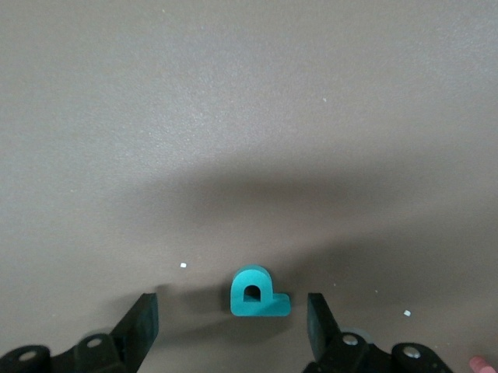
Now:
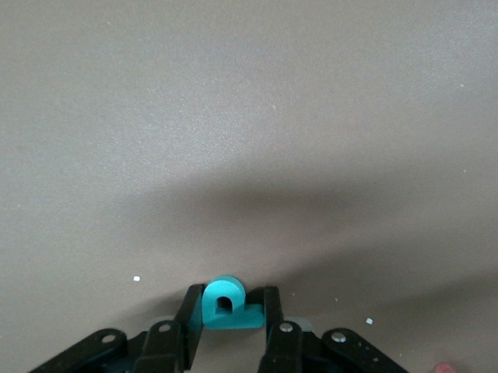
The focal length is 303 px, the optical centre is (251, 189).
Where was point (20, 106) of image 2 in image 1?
[75, 93]
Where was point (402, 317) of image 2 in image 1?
[439, 310]
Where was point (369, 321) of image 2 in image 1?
[407, 313]
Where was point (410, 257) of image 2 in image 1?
[450, 252]
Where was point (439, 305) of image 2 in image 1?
[476, 300]
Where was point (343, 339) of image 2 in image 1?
on the gripper
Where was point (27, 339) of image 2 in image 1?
[78, 318]
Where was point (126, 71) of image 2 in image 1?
[179, 60]
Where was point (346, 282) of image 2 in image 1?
[386, 274]
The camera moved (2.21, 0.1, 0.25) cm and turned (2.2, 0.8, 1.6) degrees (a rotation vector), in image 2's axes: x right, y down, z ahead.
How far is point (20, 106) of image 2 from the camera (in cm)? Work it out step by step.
Same point in image 1: (75, 93)
Lens distortion: small
With the camera's turn undone = (75, 93) rotated by (-2.2, -0.8, -1.6) degrees = (69, 110)
Shift in x = 69 - 20 = 49 px
Pixels from centre = 69 - 251 = -182 px
Depth = (focal length · move right - pixels from centre · move ahead) / shift = (303 · 2.21 - (-182) · 0.25) / 49 = (669.63 - (-45.5)) / 49 = 715.13 / 49 = 14.6 cm
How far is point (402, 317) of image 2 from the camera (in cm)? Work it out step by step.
Same point in image 1: (439, 310)
Lens distortion: small
With the camera's turn undone = (439, 310) rotated by (-2.2, -0.8, -1.6) degrees = (440, 317)
Shift in x = 440 - 402 = 38 px
Pixels from centre = 440 - 251 = 189 px
Depth = (focal length · move right - pixels from centre · move ahead) / shift = (303 · 2.21 - 189 · 0.25) / 38 = (669.63 - 47.25) / 38 = 622.38 / 38 = 16.4 cm
